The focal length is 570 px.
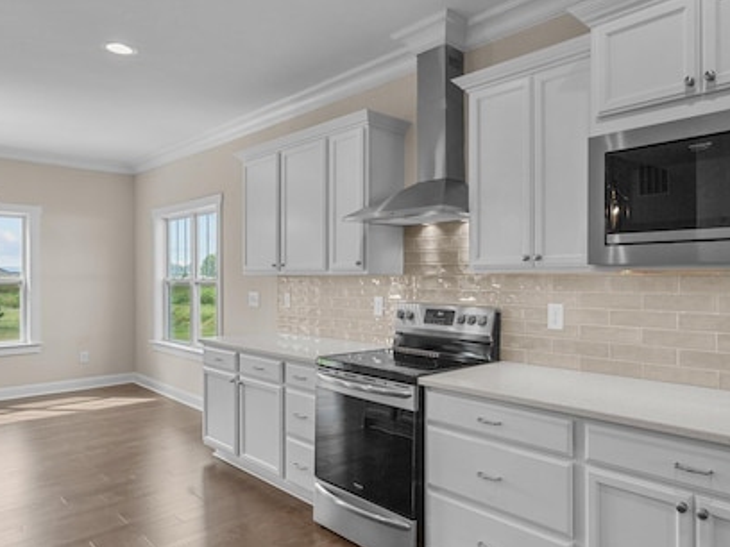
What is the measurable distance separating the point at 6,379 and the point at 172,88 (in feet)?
13.6

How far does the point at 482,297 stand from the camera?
3.19m

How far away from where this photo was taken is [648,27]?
6.88 ft

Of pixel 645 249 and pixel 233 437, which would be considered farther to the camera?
pixel 233 437

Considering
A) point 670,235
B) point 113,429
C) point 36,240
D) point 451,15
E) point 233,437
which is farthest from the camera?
point 36,240

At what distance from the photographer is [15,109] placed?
533 cm

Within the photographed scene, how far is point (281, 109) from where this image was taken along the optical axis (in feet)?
16.2

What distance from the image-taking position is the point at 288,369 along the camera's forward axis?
3.53 meters

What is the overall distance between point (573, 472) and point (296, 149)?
116 inches

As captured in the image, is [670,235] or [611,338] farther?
[611,338]

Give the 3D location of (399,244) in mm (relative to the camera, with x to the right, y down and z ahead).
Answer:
(236, -185, 3690)

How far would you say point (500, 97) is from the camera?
2807 millimetres

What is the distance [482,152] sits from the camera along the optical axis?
289cm

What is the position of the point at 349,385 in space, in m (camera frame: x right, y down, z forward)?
(-0.07, 0.57, 2.93)

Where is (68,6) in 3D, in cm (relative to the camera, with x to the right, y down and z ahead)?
(-155, -142, 335)

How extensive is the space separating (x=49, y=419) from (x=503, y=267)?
4932 millimetres

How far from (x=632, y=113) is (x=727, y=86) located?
34 cm

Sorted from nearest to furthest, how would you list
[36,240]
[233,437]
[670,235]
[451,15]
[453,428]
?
[670,235]
[453,428]
[451,15]
[233,437]
[36,240]

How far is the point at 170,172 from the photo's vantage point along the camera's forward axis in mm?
6792

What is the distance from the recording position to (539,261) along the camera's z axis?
2.59m

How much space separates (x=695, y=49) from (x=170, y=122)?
471cm

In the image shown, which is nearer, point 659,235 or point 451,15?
point 659,235

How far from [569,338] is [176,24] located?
2.82 m
